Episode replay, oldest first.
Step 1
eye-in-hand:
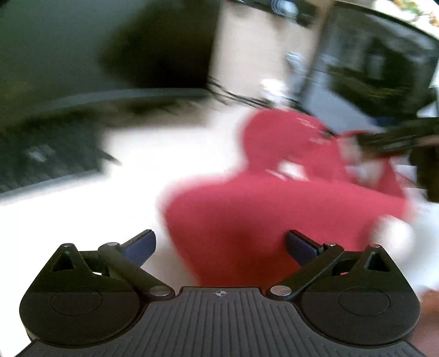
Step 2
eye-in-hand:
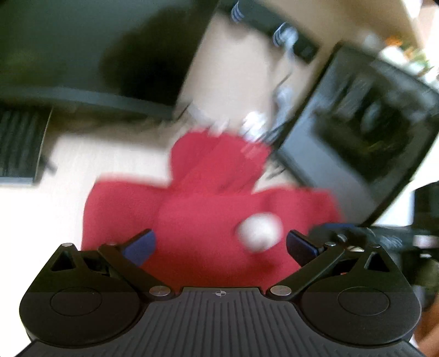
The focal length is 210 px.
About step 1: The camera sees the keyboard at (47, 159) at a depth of 22.3 centimeters.
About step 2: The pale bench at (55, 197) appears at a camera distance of 19.2 centimeters.
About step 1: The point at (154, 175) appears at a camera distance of 29.8 centimeters.
